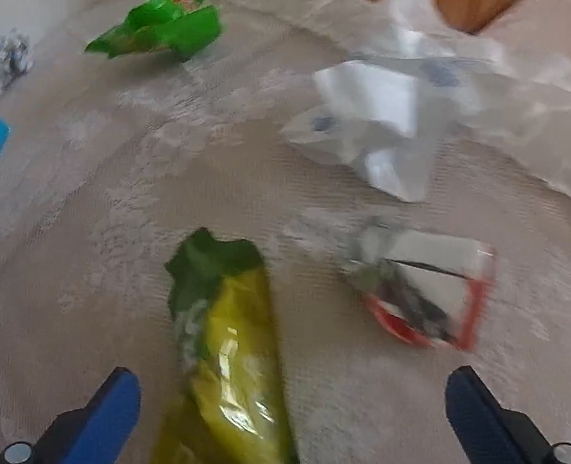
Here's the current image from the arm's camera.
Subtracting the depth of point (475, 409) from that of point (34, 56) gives 24.6 cm.
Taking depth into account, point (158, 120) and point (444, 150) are 16.7 cm apart.
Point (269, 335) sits 12.7 cm from the camera.
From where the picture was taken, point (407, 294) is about 12.9 cm away.
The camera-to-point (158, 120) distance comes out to 22.8 cm.
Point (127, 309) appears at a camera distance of 17.1 cm.
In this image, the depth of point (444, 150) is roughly 19.2 cm.
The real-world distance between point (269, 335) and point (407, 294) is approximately 4.9 cm.
